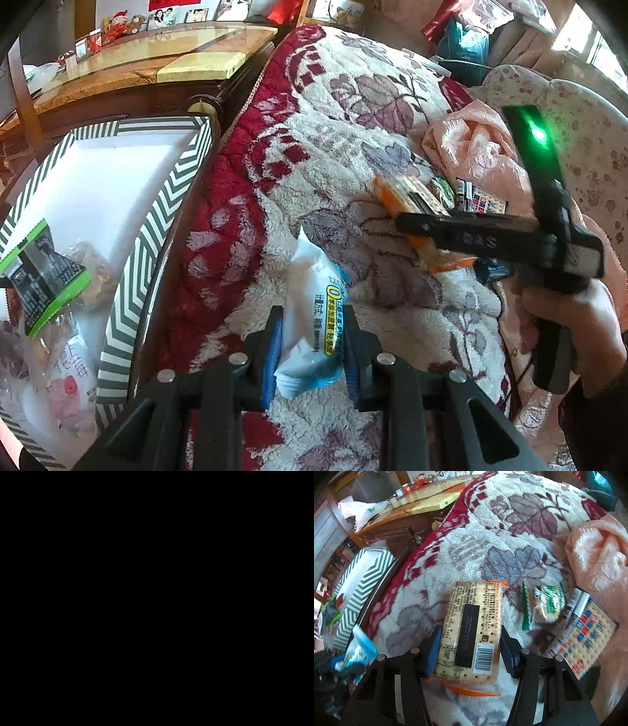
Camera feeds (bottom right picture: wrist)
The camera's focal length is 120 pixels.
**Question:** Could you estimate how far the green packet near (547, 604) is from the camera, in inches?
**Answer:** about 4.7 in

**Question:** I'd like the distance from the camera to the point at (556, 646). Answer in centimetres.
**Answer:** about 9.8 cm

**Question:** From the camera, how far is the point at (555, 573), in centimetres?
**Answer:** about 16.5 cm

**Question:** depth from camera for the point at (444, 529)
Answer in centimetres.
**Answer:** about 25.8 cm

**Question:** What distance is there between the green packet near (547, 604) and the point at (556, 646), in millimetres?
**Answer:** about 49 mm

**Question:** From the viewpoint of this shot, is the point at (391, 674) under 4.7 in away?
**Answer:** yes

